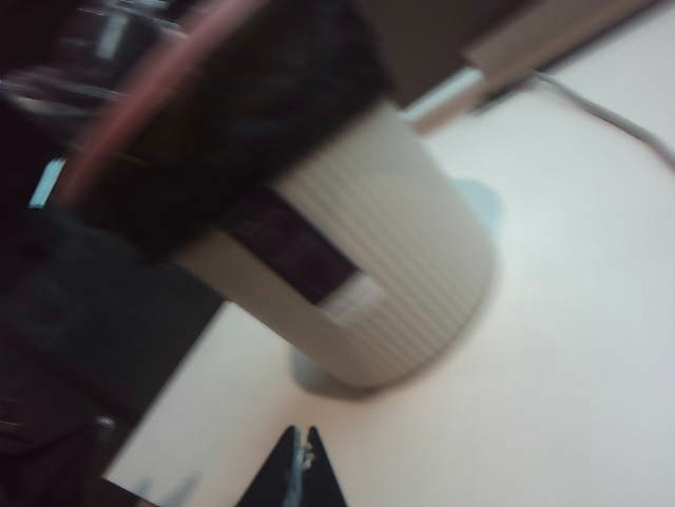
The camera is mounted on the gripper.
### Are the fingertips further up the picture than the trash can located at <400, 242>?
no

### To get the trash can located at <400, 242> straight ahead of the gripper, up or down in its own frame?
down

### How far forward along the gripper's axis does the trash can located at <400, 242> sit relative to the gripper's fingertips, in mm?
approximately 220 mm

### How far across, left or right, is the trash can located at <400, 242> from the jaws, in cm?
right 4.3 cm

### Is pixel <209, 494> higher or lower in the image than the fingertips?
lower

